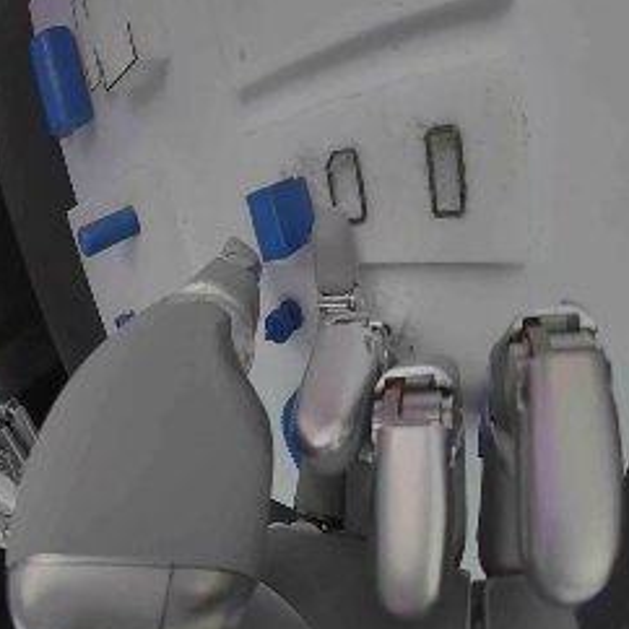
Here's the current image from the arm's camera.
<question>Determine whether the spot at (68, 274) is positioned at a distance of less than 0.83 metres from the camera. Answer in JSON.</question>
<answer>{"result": true}</answer>
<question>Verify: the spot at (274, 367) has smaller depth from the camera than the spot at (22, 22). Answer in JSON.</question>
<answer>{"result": true}</answer>
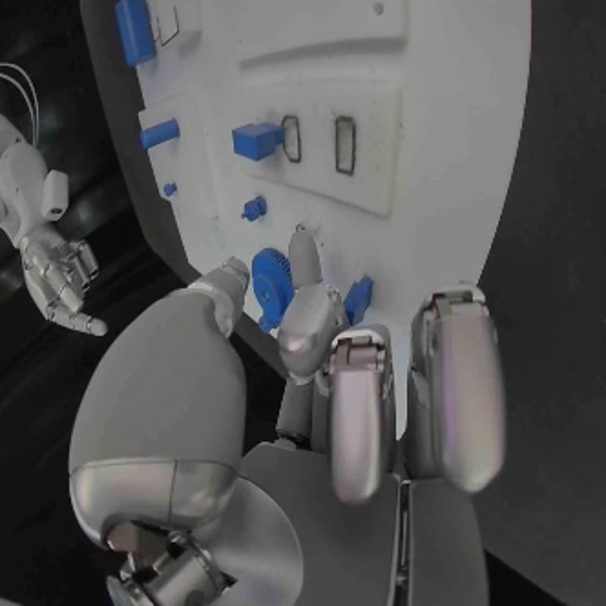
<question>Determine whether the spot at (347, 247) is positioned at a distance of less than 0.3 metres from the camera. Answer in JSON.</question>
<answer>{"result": true}</answer>
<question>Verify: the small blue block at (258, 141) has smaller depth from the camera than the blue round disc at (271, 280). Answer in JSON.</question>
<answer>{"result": true}</answer>
